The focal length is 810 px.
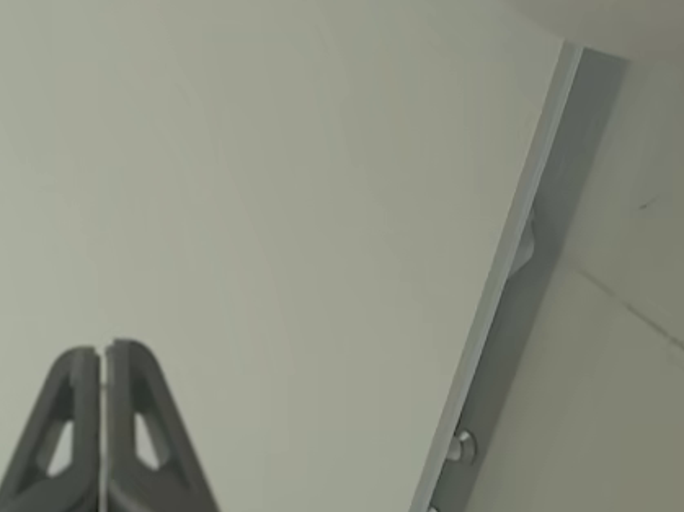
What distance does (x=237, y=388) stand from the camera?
0.815 metres

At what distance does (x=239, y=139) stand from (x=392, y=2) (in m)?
0.174

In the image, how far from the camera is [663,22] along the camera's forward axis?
1.055ft

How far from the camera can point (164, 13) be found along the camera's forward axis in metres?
0.654

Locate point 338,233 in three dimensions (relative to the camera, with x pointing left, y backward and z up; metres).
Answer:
(0.005, -0.787, 0.021)

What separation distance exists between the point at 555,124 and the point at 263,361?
0.348m

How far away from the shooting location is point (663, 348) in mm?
748

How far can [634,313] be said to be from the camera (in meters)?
0.773

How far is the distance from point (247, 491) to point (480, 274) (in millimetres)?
325

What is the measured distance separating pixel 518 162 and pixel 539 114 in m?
0.046

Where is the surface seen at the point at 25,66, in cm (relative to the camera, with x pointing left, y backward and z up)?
(25.7, -62.4, 15.9)

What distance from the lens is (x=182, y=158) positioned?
70.6 cm

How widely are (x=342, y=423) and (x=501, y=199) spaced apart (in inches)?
10.74

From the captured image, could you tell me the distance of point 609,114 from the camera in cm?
80.1

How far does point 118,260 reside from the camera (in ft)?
2.359

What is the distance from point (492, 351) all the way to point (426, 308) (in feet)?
0.307

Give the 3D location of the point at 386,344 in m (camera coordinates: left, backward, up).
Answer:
(-0.039, -0.852, -0.089)

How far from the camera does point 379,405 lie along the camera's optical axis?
878mm
